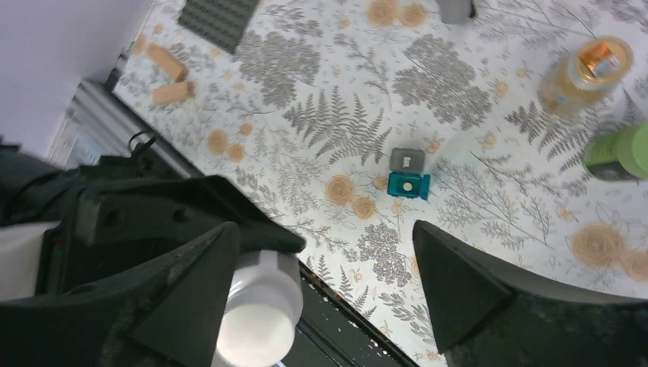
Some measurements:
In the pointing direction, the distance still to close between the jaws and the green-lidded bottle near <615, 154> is 11.4 cm.
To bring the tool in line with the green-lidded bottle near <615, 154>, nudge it right.
